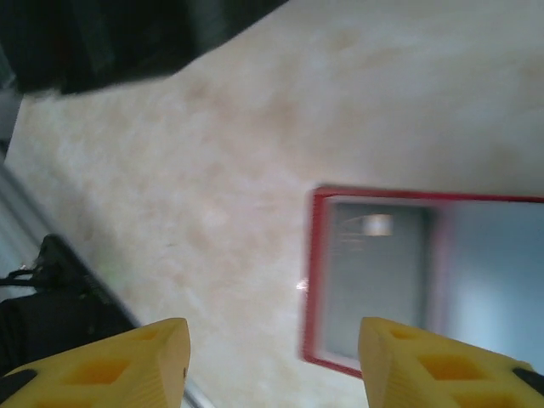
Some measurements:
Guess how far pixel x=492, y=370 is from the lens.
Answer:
From where the picture was taken, pixel x=492, y=370 is about 6.3 cm away.
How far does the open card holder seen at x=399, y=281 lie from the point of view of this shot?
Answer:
The z-distance from the camera to the open card holder seen at x=399, y=281 is 17.5 cm.
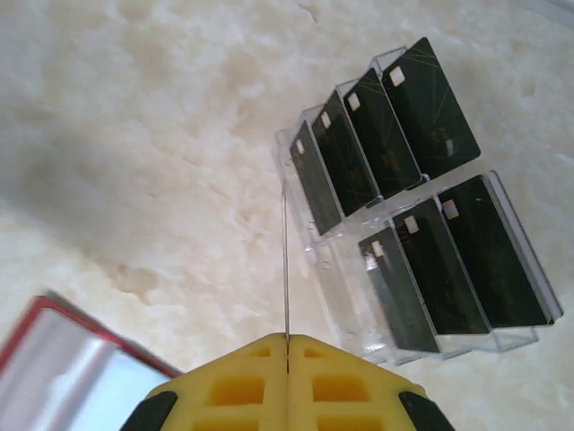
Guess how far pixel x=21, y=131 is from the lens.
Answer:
From where the picture was taken, pixel x=21, y=131 is about 33.3 cm away.
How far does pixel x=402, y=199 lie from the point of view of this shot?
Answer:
The z-distance from the camera to pixel x=402, y=199 is 25.4 cm.
